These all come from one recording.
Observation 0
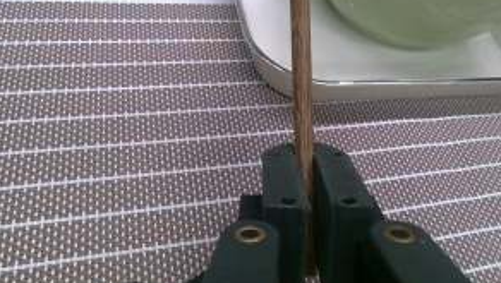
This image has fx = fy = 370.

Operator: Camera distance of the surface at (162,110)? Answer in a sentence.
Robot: The distance from the camera to the surface at (162,110) is 5.6 inches.
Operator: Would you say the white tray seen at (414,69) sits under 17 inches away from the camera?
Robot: yes
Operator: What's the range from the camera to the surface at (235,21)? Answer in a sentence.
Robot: In camera coordinates, the surface at (235,21) has a depth of 7.0 inches.
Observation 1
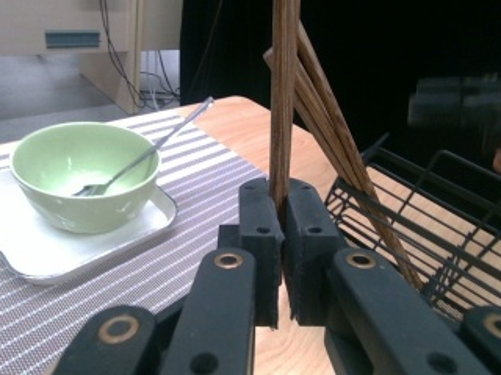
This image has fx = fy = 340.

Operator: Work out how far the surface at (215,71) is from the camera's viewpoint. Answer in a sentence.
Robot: Along the camera's viewing axis, the surface at (215,71) is 58.0 inches out.
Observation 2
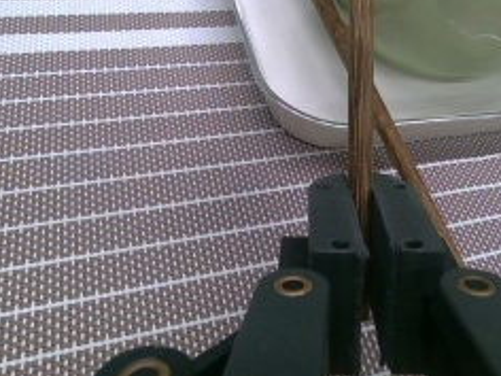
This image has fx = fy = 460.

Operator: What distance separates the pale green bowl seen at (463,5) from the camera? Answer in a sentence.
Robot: The z-distance from the camera to the pale green bowl seen at (463,5) is 5.4 inches.
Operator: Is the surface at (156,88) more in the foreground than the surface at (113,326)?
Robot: no
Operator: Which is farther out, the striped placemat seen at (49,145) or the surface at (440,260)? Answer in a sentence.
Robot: In terms of distance to the camera, between the striped placemat seen at (49,145) and the surface at (440,260) the larger belongs to the striped placemat seen at (49,145).
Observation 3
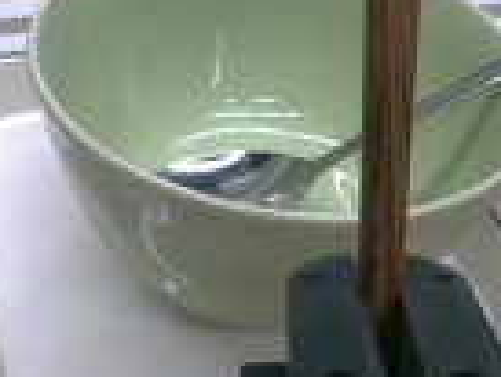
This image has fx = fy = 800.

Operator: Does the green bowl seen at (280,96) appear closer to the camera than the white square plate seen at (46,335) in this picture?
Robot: no
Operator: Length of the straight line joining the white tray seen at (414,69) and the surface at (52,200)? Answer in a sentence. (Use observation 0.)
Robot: The white tray seen at (414,69) and the surface at (52,200) sit about 6.3 inches from each other.
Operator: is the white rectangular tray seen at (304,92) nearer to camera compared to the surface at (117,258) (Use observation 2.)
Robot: no
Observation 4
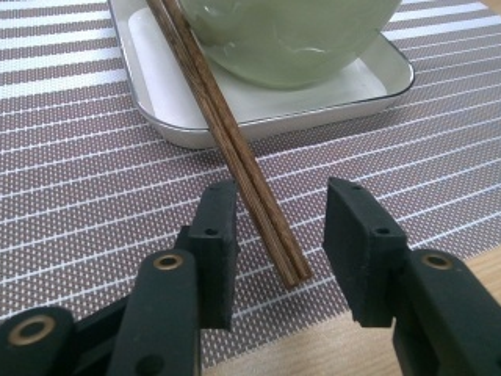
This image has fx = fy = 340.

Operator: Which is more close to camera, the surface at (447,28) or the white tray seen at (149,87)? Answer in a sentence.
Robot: In the comparison between the surface at (447,28) and the white tray seen at (149,87), the closer to the camera is the white tray seen at (149,87).
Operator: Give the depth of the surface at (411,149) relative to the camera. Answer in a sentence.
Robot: Seen from the camera, the surface at (411,149) lies at a depth of 7.1 inches.
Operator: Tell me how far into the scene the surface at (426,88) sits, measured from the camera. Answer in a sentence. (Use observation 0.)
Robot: In camera coordinates, the surface at (426,88) has a depth of 6.1 inches.
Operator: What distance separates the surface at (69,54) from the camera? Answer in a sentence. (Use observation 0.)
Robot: The estimated depth of the surface at (69,54) from the camera is 6.0 inches.
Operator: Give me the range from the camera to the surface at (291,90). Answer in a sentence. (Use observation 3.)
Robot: From where the picture was taken, the surface at (291,90) is about 10.0 inches away.
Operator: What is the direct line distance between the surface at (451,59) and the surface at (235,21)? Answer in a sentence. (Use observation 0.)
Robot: Measured point to point, the surface at (451,59) and the surface at (235,21) are 4.3 inches apart.
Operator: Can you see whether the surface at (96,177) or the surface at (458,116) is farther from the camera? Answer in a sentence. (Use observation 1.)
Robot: Of the surface at (96,177) and the surface at (458,116), the one with the larger depth is the surface at (96,177).
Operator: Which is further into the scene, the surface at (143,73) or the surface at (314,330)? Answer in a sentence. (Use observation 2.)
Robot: Comparing the surface at (314,330) and the surface at (143,73), the more distant object is the surface at (143,73).
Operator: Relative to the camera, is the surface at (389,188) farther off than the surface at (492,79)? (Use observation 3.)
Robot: no
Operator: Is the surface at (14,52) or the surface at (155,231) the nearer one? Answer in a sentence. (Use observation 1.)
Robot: The surface at (14,52) and the surface at (155,231) differ in depth, and the closer of them is the surface at (155,231).
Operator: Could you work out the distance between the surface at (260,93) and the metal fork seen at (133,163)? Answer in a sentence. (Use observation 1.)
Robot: The surface at (260,93) and the metal fork seen at (133,163) sit about 46.4 inches from each other.
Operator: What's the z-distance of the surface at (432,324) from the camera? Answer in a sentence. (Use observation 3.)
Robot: The range from the camera to the surface at (432,324) is 3.4 inches.
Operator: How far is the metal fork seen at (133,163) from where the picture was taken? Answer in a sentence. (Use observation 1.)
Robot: In camera coordinates, the metal fork seen at (133,163) has a depth of 12.8 inches.
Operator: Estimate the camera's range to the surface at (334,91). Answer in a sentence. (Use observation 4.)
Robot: From the look of it, the surface at (334,91) is 7.7 inches from the camera.
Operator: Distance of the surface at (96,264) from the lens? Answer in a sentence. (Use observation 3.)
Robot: The range from the camera to the surface at (96,264) is 8.8 inches.
